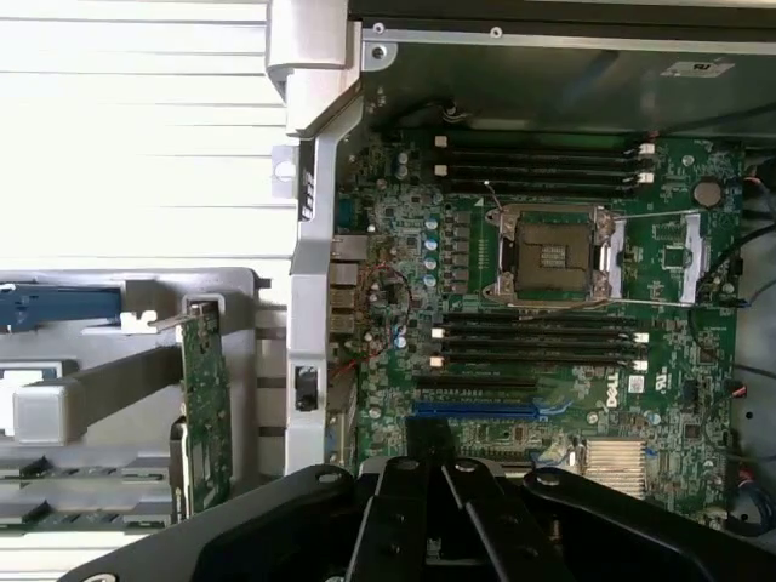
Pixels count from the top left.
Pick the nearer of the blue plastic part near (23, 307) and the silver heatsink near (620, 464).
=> the blue plastic part
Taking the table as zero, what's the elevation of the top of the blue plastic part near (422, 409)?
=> Its top is 0.02 m up.
